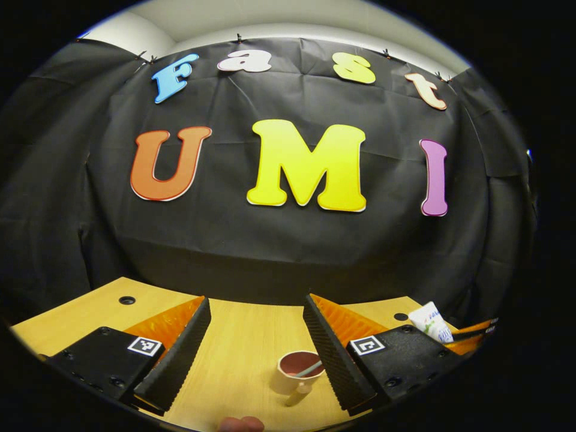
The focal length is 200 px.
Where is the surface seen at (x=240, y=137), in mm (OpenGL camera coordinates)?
(-135, 272, -523)

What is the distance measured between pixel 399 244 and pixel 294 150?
46.3 cm

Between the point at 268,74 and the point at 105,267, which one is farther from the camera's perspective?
the point at 268,74

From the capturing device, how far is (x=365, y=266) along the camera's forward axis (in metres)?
0.54

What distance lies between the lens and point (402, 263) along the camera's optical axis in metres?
0.55

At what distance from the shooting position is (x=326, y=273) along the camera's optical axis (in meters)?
0.53

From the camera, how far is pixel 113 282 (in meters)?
0.39

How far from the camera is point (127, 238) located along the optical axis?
451 millimetres

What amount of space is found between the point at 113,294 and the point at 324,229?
659mm

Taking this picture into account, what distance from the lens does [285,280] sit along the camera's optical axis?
1.687ft

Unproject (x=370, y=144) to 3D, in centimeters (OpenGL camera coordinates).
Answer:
(27.7, 26.0, -54.9)

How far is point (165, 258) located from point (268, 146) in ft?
1.60

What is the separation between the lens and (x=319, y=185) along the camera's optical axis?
1.765 ft

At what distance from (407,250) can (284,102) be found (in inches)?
26.79

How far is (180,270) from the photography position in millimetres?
478

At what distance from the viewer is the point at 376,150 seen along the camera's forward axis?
0.55 metres

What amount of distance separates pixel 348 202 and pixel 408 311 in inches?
17.93

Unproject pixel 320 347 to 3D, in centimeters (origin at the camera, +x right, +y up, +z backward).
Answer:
(2.4, -9.0, -9.0)

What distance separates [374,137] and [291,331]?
69.1cm
